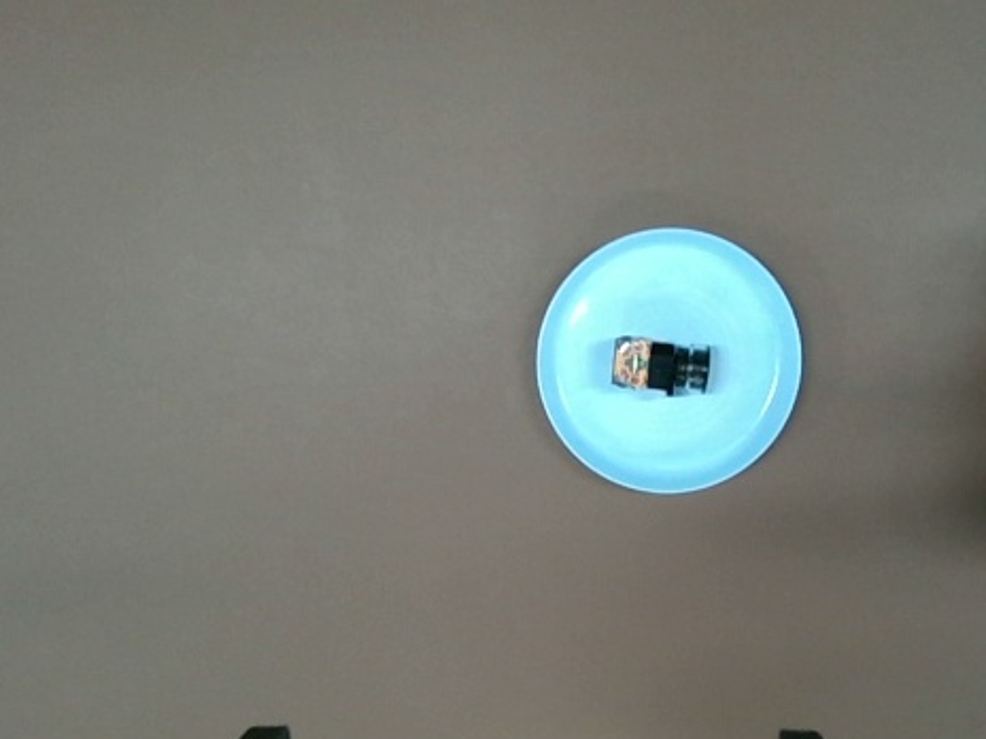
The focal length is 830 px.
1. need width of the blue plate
18.7cm
